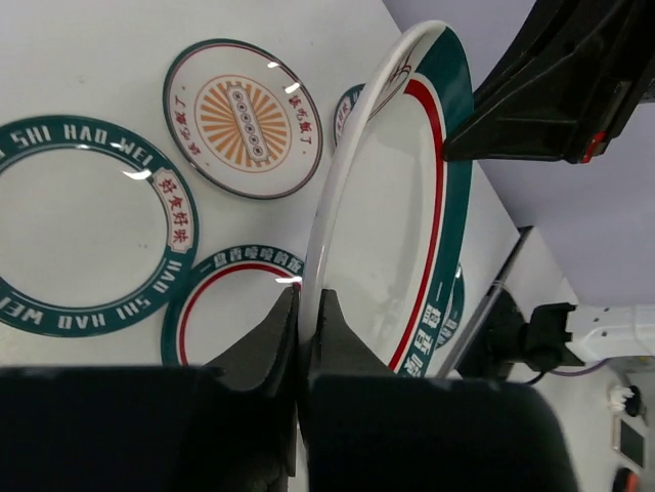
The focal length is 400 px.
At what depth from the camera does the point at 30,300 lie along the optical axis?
0.328m

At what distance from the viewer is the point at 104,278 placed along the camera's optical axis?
0.368m

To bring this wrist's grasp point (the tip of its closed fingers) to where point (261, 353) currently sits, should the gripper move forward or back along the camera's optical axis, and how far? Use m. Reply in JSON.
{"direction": "back", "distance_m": 0.064}

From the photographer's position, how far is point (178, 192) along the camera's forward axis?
0.415 m

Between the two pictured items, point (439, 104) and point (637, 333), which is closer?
point (439, 104)

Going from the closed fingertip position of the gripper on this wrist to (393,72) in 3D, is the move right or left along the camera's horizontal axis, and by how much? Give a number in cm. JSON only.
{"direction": "right", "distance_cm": 2.8}

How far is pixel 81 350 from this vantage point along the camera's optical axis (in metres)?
0.345

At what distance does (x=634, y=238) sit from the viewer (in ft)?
2.352

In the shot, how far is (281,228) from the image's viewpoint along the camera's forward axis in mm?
486

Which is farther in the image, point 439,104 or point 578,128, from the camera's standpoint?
point 578,128

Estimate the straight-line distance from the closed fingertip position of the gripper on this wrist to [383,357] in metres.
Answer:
0.097

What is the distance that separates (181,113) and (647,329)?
58.8 centimetres

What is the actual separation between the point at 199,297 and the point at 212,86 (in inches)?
9.74

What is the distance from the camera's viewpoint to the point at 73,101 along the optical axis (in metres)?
0.384

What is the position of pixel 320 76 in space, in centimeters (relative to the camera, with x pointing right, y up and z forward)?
(-0.7, 24.5, 56.9)

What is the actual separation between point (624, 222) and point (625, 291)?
163 millimetres

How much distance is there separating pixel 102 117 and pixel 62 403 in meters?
0.440

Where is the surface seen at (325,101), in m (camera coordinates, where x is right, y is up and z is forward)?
(0.000, 0.207, 0.565)

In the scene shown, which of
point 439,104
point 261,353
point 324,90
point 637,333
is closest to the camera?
point 261,353

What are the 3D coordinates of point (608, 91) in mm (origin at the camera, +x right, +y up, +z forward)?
(153, 85, 214)

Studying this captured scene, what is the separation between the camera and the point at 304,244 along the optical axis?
19.61 inches

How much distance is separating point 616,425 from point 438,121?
0.966 m

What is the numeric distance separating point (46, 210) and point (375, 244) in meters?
0.312

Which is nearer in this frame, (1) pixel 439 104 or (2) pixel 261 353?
(2) pixel 261 353

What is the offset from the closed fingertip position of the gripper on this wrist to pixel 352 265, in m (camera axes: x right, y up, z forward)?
(0.018, 0.010, 0.040)

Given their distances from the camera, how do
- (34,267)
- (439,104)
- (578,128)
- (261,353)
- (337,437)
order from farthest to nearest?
1. (34,267)
2. (578,128)
3. (439,104)
4. (261,353)
5. (337,437)

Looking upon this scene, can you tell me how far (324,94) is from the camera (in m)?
0.567
